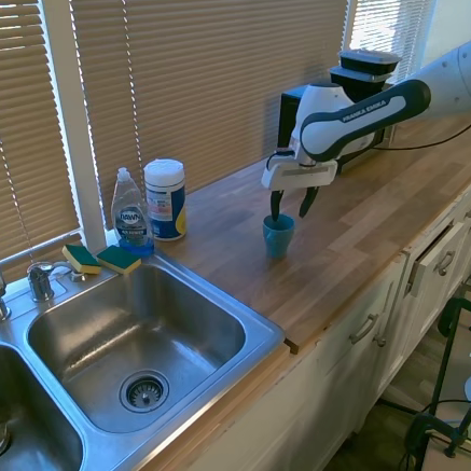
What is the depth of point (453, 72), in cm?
70.1
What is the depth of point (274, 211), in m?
1.093
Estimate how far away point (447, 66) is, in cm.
70.8
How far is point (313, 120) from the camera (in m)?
0.855
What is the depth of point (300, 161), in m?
1.003
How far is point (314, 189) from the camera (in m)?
1.095
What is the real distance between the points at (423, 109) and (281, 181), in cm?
36.3
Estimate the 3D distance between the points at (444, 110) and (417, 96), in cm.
5.5
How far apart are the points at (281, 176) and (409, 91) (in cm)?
35.2
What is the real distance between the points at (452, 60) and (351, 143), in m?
0.226
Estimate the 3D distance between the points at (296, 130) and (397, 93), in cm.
27.6
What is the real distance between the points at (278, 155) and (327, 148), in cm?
16.9
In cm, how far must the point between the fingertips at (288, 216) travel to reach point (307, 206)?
5.5
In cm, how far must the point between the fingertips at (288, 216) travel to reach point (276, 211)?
5.8
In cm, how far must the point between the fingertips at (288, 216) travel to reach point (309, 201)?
6.7
